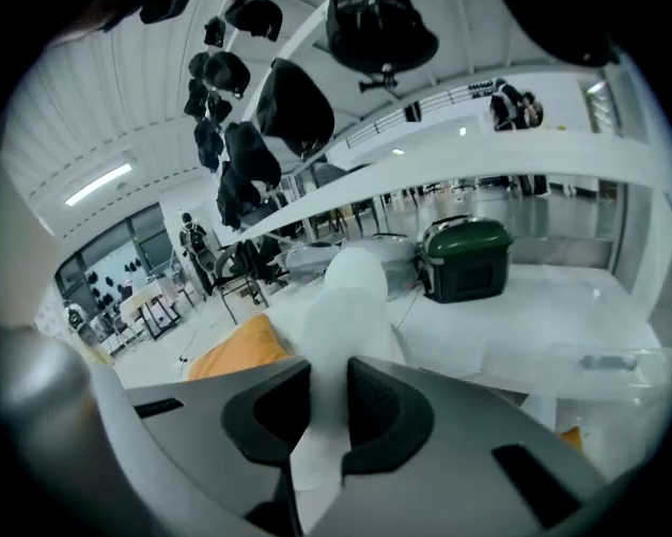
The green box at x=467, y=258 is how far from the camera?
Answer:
I'd say 0.421 m.
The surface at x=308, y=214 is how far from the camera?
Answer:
I'd say 0.422 m.
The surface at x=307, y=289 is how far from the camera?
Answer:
I'd say 1.069 m.
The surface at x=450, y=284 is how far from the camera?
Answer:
I'd say 0.473 m.
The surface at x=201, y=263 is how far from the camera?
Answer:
I'd say 2.380 m.
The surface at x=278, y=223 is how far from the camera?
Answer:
I'd say 0.547 m.
